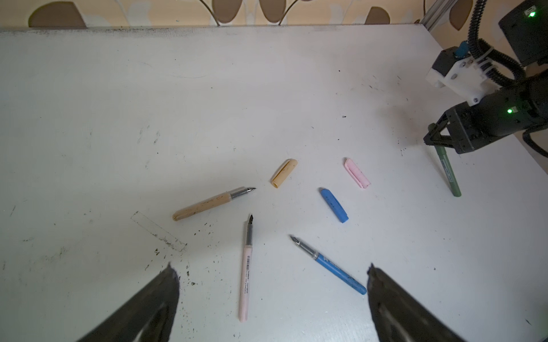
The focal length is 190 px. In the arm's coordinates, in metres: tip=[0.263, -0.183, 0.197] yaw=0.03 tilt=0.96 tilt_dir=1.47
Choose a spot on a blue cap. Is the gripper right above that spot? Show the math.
Blue cap: at (330, 198)
Spot straight below the gripper: (247, 279)
Error right in the picture ~ 0.126 m
Error up in the picture ~ 0.106 m
Picture right, in the arm's axes = (cos(yaw), sin(yaw)) = (cos(0.03), sin(0.03)) = (1.000, 0.030)
Picture up, in the arm's axes = (-sin(yaw), cos(yaw)) = (-0.030, 1.000)
Move = error right * picture right + error up * picture up = 0.126 * (1.000, 0.030) + 0.106 * (-0.030, 1.000) = (0.123, 0.110) m
Goal = tip + move = (0.263, -0.183) + (0.123, 0.110) = (0.386, -0.073) m
Length of the move = sqrt(0.123**2 + 0.110**2) = 0.165 m
Lined up (within 0.02 m)? 0.165 >= 0.02, so no
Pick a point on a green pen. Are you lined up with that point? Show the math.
Green pen: at (440, 148)
Spot straight below the gripper: (247, 279)
Error right in the picture ~ 0.346 m
Error up in the picture ~ 0.199 m
Picture right, in the arm's axes = (cos(yaw), sin(yaw)) = (cos(0.03), sin(0.03)) = (1.000, 0.030)
Picture up, in the arm's axes = (-sin(yaw), cos(yaw)) = (-0.030, 1.000)
Move = error right * picture right + error up * picture up = 0.346 * (1.000, 0.030) + 0.199 * (-0.030, 1.000) = (0.340, 0.209) m
Goal = tip + move = (0.263, -0.183) + (0.340, 0.209) = (0.603, 0.026) m
Length of the move = sqrt(0.340**2 + 0.209**2) = 0.399 m
Lined up (within 0.02 m)? 0.399 >= 0.02, so no
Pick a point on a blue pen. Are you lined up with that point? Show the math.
Blue pen: at (307, 248)
Spot straight below the gripper: (247, 279)
Error right in the picture ~ 0.083 m
Error up in the picture ~ 0.036 m
Picture right, in the arm's axes = (cos(yaw), sin(yaw)) = (cos(0.03), sin(0.03)) = (1.000, 0.030)
Picture up, in the arm's axes = (-sin(yaw), cos(yaw)) = (-0.030, 1.000)
Move = error right * picture right + error up * picture up = 0.083 * (1.000, 0.030) + 0.036 * (-0.030, 1.000) = (0.082, 0.038) m
Goal = tip + move = (0.263, -0.183) + (0.082, 0.038) = (0.345, -0.145) m
Length of the move = sqrt(0.082**2 + 0.038**2) = 0.090 m
Lined up (within 0.02 m)? 0.090 >= 0.02, so no
